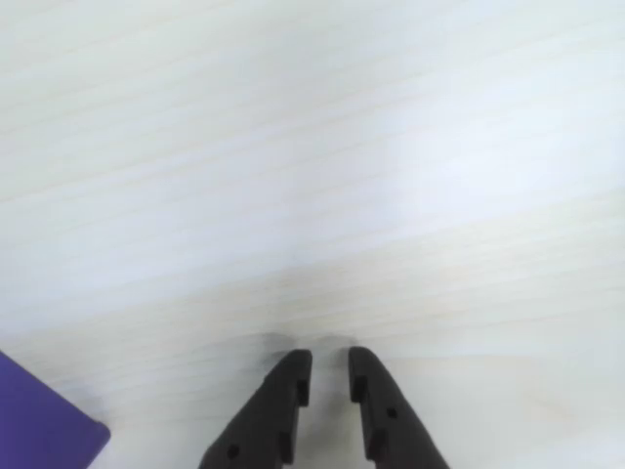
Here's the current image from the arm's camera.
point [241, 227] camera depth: 0.125 m
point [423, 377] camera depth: 0.120 m
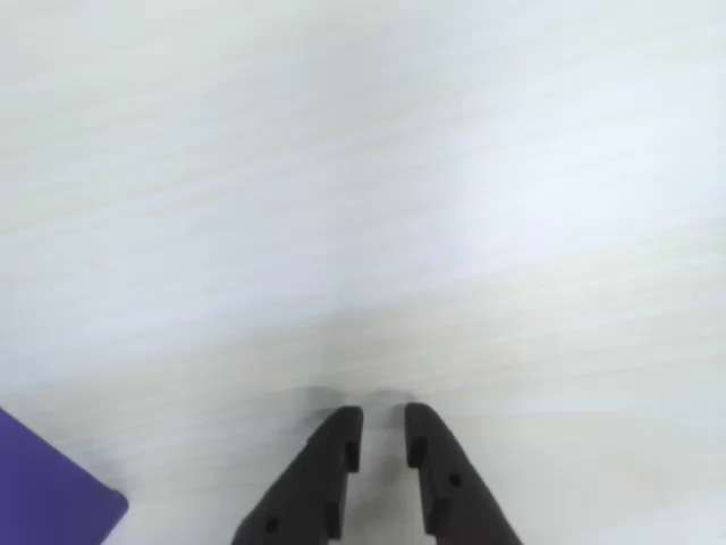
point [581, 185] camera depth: 0.114 m
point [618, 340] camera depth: 0.115 m
